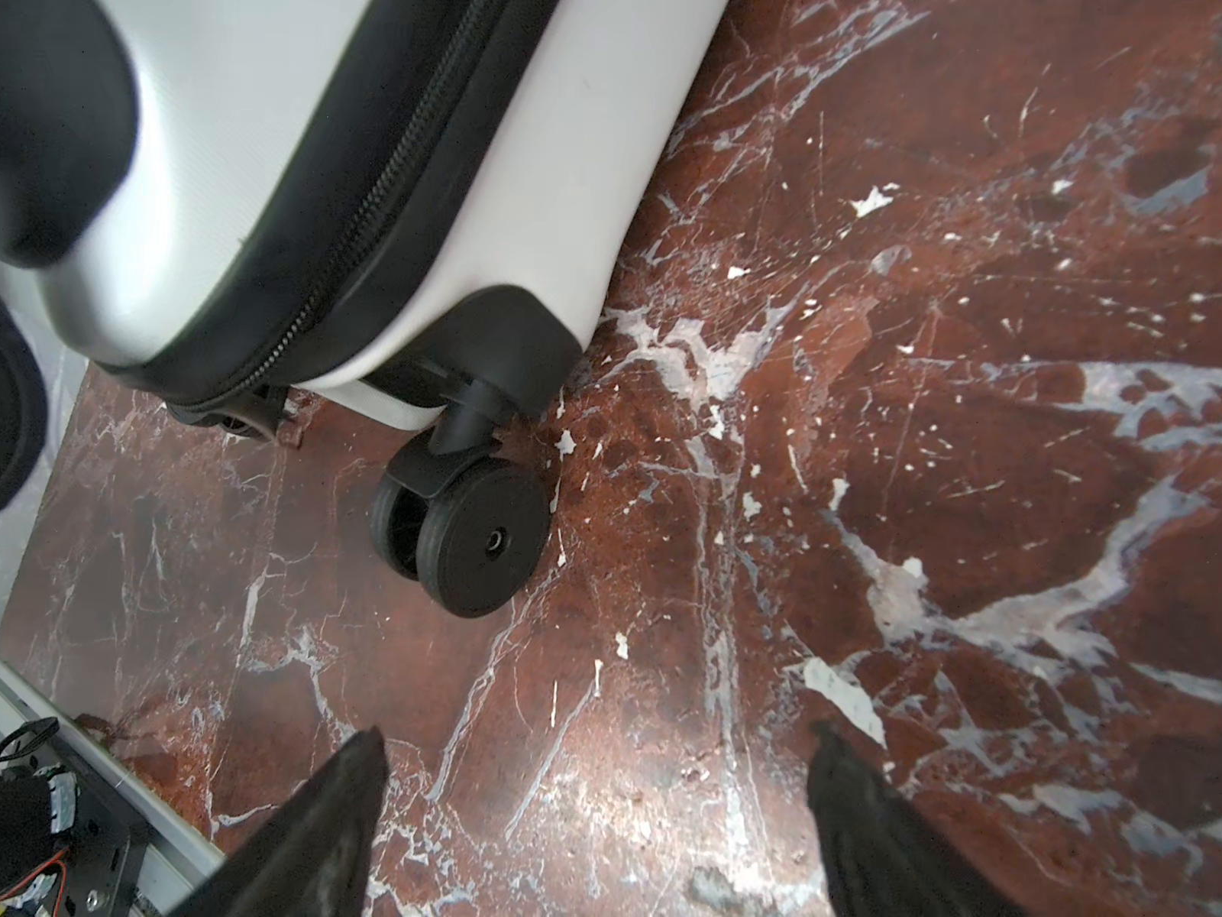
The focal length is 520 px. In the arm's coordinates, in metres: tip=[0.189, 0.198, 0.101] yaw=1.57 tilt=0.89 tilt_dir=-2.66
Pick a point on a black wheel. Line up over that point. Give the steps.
Black wheel: at (487, 523)
Where the gripper would land: (722, 699)
Offset right in the picture ≈ -0.069 m
Offset up in the picture ≈ 0.056 m
Picture right, in the arm's axes = (cos(yaw), sin(yaw)) = (cos(1.57), sin(1.57)) = (0.001, 1.000)
Picture up, in the arm's axes = (-sin(yaw), cos(yaw)) = (-1.000, 0.001)
Move = offset right * picture right + offset up * picture up = -0.069 * (0.001, 1.000) + 0.056 * (-1.000, 0.001) = (-0.056, -0.069) m
New position = tip + move = (0.189, 0.198) + (-0.056, -0.069) = (0.133, 0.129) m
Distance to move = sqrt((-0.056)^2 + (-0.069)^2) = 0.089 m
Lined up already (within 0.02 m)? 0.089 >= 0.02, so no
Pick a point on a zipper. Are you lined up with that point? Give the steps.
Zipper: at (370, 221)
Where the gripper would land: (722, 699)
Offset right in the picture ≈ -0.037 m
Offset up in the picture ≈ 0.104 m
Picture right, in the arm's axes = (cos(yaw), sin(yaw)) = (cos(1.57), sin(1.57)) = (0.001, 1.000)
Picture up, in the arm's axes = (-sin(yaw), cos(yaw)) = (-1.000, 0.001)
Move = offset right * picture right + offset up * picture up = -0.037 * (0.001, 1.000) + 0.104 * (-1.000, 0.001) = (-0.104, -0.037) m
New position = tip + move = (0.189, 0.198) + (-0.104, -0.037) = (0.085, 0.161) m
Distance to move = sqrt((-0.104)^2 + (-0.037)^2) = 0.110 m
Lined up (within 0.02 m)? 0.110 >= 0.02, so no
